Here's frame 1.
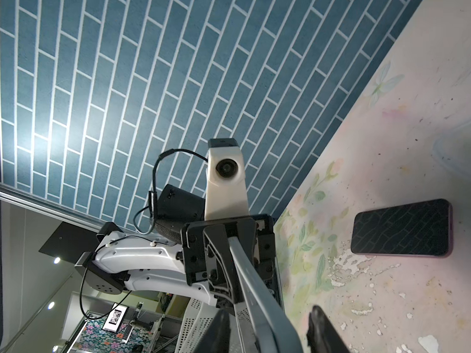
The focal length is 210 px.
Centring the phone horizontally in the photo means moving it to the left.
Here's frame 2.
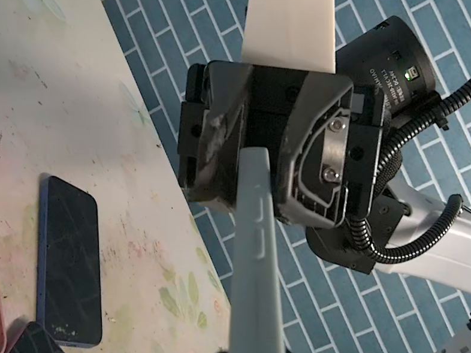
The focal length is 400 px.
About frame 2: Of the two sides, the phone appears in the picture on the left.
